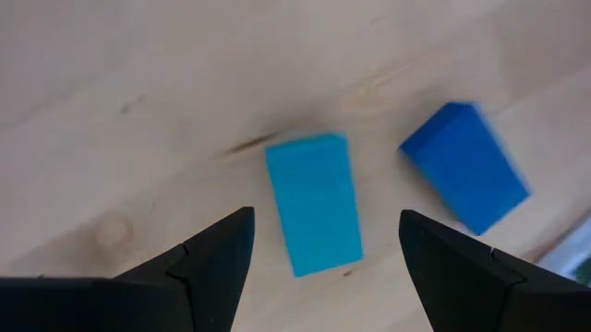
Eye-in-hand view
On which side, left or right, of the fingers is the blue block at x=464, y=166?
Right for the blue block at x=464, y=166.
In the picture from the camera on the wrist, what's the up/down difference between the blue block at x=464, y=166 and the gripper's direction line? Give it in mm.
You need 7 mm up.
